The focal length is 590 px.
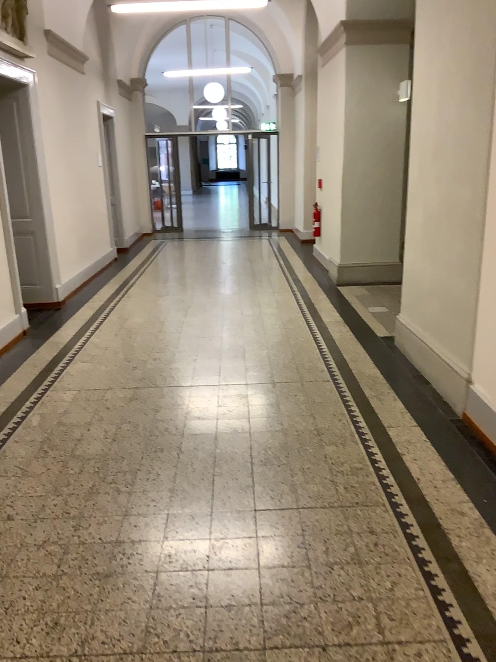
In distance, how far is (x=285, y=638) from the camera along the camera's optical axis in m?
1.99

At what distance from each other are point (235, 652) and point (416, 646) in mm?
591

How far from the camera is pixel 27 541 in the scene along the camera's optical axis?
8.33ft

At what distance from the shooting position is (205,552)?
2.44 meters

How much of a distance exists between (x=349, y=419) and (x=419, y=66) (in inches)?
97.8

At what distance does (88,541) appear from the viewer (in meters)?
2.53

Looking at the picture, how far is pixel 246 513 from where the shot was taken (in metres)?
2.71

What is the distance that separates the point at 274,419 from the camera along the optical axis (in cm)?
369

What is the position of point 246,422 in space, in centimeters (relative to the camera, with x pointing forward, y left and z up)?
(366, 1, -56)

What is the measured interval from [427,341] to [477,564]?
220 centimetres

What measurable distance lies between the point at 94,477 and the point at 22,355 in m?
2.22

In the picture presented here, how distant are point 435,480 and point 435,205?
78.8 inches

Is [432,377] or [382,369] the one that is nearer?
[432,377]

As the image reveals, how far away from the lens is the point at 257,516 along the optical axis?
268 cm

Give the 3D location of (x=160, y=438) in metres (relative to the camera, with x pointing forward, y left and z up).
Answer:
(3.46, 0.51, -0.63)

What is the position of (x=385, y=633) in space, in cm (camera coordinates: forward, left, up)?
(200, -46, -102)

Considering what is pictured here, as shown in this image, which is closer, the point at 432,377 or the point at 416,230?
the point at 432,377

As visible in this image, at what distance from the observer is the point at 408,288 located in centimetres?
470

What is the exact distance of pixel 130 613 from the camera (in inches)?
83.4

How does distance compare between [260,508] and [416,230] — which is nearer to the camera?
[260,508]

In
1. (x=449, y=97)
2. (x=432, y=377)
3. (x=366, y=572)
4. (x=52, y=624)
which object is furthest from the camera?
(x=432, y=377)

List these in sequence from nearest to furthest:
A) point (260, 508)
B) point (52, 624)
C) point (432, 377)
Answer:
point (52, 624) < point (260, 508) < point (432, 377)

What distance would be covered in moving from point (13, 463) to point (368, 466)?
190 centimetres
